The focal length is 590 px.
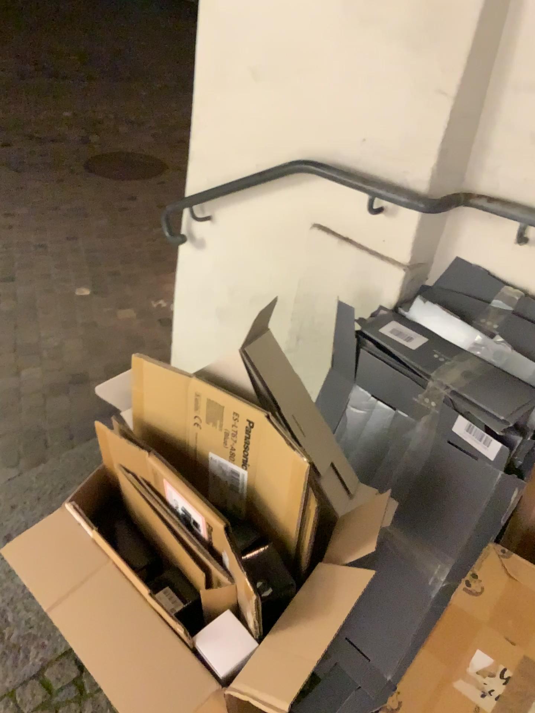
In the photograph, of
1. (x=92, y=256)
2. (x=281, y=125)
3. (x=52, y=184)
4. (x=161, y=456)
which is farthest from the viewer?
(x=52, y=184)

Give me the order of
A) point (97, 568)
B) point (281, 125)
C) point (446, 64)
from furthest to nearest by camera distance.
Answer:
point (281, 125)
point (446, 64)
point (97, 568)

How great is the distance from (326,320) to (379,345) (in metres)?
0.37

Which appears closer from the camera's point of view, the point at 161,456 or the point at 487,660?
the point at 487,660

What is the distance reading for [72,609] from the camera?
91cm

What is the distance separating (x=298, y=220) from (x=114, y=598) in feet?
3.61

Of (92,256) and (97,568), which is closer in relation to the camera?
(97,568)

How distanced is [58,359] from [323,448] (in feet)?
6.88

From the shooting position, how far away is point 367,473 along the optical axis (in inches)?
53.0

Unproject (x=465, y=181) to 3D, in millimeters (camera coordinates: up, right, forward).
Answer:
(387, 458, 1367)

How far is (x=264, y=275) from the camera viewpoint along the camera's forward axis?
182 cm

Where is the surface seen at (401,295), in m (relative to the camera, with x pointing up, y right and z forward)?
(0.13, 0.34, 1.48)

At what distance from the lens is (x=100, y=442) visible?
44.6 inches

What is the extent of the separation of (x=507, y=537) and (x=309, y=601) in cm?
39

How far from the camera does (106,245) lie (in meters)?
4.01

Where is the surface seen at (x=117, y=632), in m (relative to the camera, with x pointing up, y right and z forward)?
(-0.42, -0.22, 0.88)

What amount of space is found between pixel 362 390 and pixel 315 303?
0.37 m

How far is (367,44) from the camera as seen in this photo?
1365 mm

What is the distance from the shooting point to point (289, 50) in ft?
5.06

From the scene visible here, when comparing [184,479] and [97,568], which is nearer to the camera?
[97,568]

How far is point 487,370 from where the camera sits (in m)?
1.20

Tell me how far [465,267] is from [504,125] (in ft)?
1.11

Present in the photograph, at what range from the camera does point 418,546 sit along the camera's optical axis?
4.13 ft
